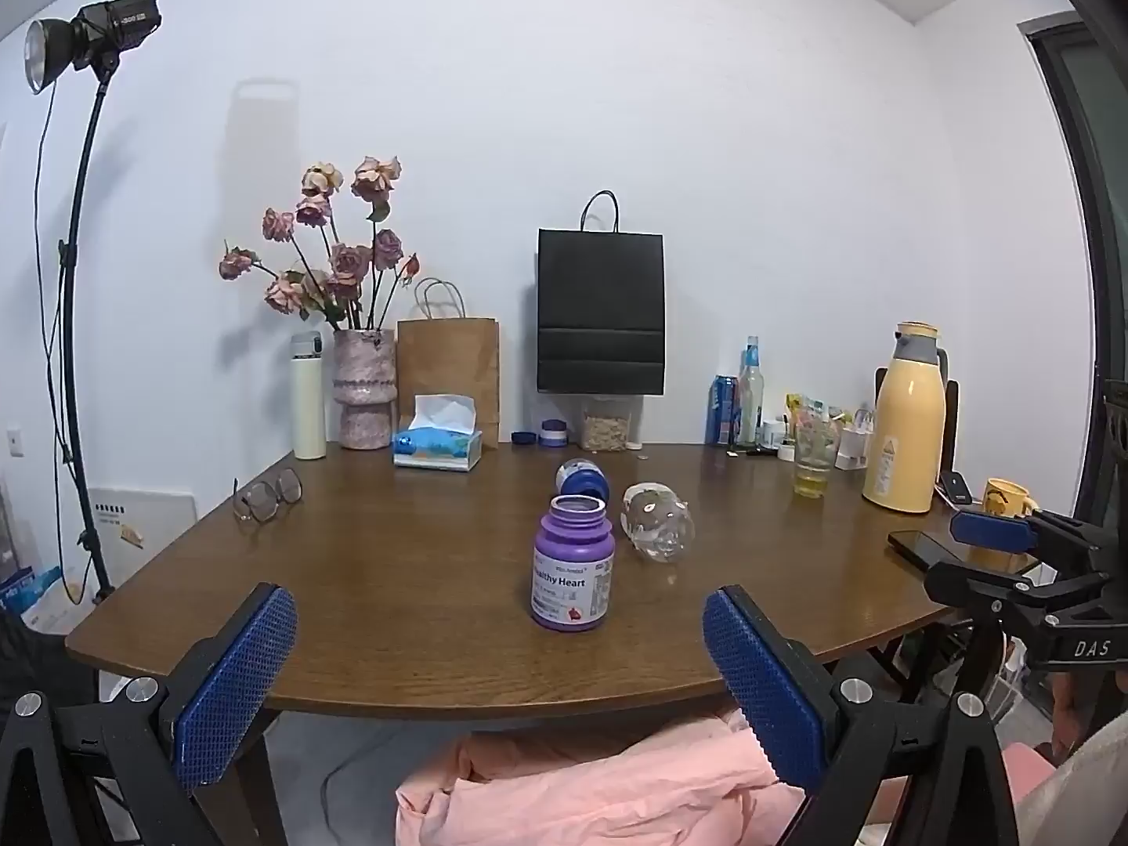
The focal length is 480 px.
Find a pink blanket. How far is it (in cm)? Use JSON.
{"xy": [659, 812], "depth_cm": 24.2}
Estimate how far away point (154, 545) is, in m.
1.07
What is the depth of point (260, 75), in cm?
81.8
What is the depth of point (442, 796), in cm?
34.3
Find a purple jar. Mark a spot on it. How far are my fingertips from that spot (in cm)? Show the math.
Where the fingertips would meet: pixel (496, 573), depth ≈ 13.1 cm
Purple jar: pixel (573, 562), depth ≈ 34.5 cm
Ahead = object depth - fingertip depth = 34.5 - 13.1 = 21.4 cm
Right of the fingertips ≈ 5.6 cm
Down from the fingertips ≈ 4.9 cm
Total distance = sqrt(ahead^2 + right^2 + down^2) = sqrt(21.4^2 + 5.6^2 + 4.9^2) = 22.7 cm
